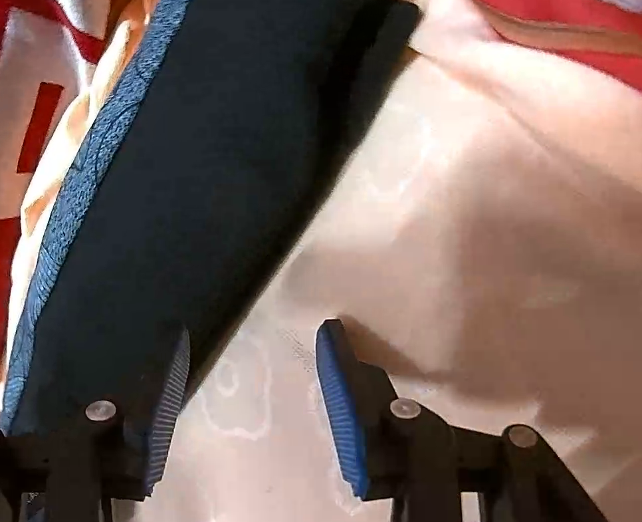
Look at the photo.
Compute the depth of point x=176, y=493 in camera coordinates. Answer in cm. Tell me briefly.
15.8 cm.
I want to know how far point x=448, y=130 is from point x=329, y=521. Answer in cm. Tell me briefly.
Roughly 12.4 cm.
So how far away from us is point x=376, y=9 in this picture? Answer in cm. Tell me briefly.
11.2 cm or so.
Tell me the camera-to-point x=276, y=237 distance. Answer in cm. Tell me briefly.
Looks like 13.8 cm.
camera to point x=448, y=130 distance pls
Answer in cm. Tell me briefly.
Approximately 10.6 cm.
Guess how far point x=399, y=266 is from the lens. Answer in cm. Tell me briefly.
Roughly 11.4 cm from the viewpoint.
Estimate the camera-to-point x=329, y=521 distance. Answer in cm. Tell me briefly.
The depth is 11.4 cm.
